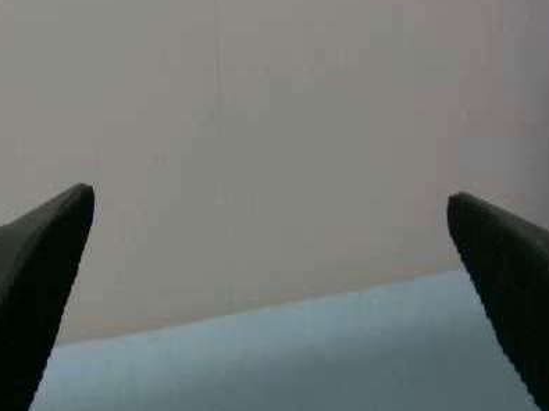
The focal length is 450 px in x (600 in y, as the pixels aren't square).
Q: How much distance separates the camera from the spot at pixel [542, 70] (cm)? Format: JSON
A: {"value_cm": 86.6}
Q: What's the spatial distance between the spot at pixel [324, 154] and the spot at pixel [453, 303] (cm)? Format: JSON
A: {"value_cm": 22.7}
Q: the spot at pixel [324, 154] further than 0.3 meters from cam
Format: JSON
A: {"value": true}
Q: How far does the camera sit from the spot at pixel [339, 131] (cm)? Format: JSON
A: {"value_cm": 68.2}
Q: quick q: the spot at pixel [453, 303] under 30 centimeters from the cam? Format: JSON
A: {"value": false}
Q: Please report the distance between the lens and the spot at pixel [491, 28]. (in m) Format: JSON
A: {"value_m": 0.808}
